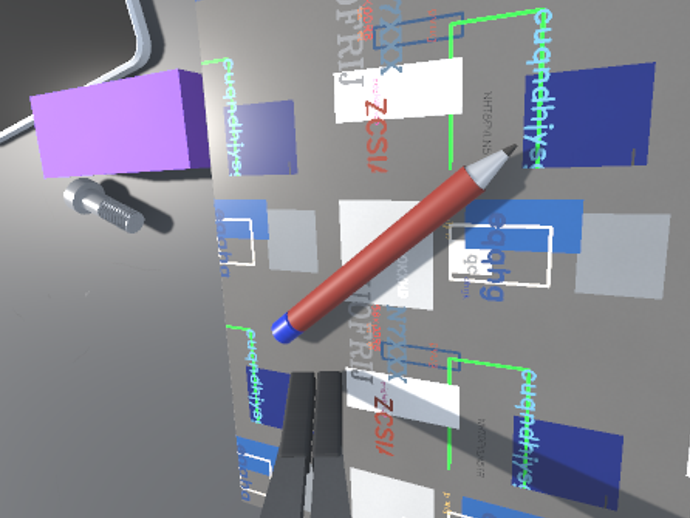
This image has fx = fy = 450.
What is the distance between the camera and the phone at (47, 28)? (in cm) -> 22.0 cm, roughly.
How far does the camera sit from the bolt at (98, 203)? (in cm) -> It's 22.5 cm away.
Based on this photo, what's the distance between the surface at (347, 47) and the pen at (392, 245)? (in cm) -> I get 5.4 cm.
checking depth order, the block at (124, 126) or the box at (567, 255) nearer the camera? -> The box is closest.
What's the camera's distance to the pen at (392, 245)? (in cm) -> The depth is 11.6 cm.
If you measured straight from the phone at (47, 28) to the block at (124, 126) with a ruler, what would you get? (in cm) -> Somewhere around 9.6 cm.
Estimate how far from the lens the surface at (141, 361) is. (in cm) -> 26.0 cm from the camera.
